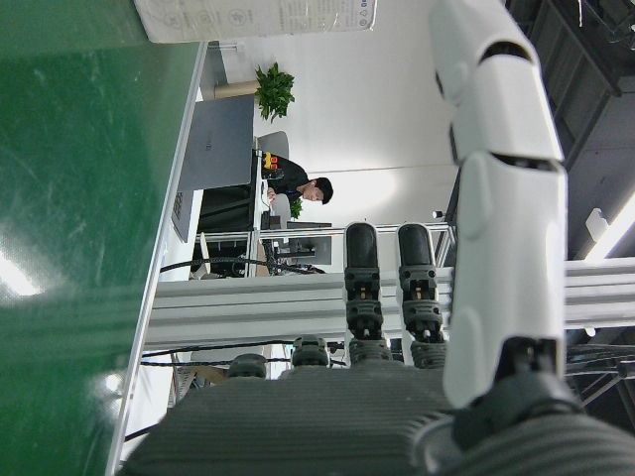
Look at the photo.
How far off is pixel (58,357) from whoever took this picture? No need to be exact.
19 cm

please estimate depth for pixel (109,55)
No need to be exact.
25 cm

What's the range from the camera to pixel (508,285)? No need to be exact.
7 cm

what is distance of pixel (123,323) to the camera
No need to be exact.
26 cm

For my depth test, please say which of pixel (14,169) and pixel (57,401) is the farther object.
pixel (57,401)

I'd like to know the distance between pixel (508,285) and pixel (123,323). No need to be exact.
24 cm

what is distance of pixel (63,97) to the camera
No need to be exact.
20 cm

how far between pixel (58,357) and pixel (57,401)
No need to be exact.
2 cm

